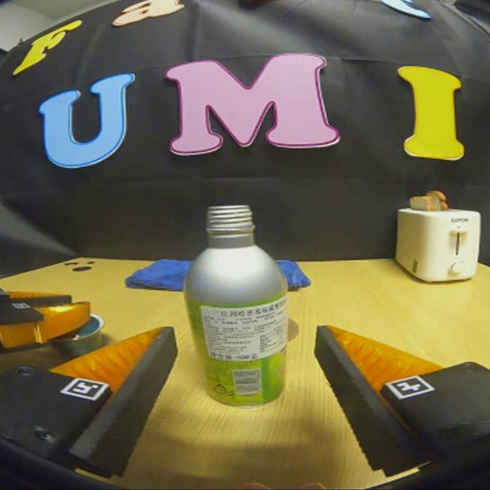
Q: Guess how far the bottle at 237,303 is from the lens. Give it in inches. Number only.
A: 6.6
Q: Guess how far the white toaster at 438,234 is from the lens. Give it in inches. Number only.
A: 16.2
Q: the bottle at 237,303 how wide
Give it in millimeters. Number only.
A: 66
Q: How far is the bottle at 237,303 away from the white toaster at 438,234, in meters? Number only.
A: 0.435
